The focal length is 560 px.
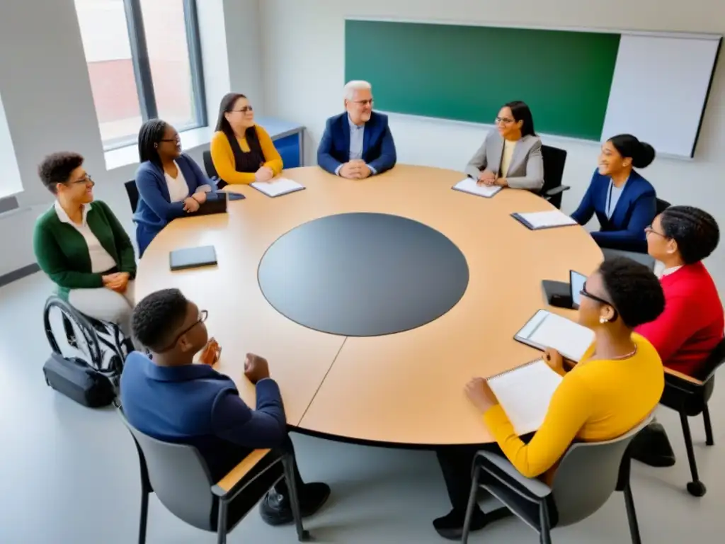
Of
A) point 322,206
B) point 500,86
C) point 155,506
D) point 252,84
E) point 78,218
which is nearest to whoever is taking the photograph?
point 155,506

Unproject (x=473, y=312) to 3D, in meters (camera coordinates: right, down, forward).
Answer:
(0.47, 0.17, 2.40)

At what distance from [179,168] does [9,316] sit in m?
1.57

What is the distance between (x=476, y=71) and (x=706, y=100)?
1.78 meters

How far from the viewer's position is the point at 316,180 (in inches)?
154

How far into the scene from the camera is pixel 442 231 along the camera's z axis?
124 inches

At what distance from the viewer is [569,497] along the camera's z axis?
181 cm

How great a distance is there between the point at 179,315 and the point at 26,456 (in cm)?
161

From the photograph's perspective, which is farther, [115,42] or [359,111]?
[115,42]

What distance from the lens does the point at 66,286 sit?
2.86 meters

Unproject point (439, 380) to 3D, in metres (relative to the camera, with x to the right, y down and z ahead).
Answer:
(0.28, 0.39, 2.02)

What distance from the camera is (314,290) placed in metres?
2.54

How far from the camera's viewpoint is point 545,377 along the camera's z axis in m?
2.00

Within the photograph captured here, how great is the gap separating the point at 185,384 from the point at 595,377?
120cm

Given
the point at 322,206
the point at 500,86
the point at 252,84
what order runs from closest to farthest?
1. the point at 322,206
2. the point at 500,86
3. the point at 252,84

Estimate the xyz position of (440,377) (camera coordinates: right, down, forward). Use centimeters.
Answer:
(28, 38, 203)

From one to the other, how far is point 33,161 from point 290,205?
2124 millimetres

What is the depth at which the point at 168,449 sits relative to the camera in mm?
1645

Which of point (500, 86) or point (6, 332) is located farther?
point (500, 86)

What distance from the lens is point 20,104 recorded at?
156 inches

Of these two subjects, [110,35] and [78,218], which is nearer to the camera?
[78,218]

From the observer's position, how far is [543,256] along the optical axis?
286cm

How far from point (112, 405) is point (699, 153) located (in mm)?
4474
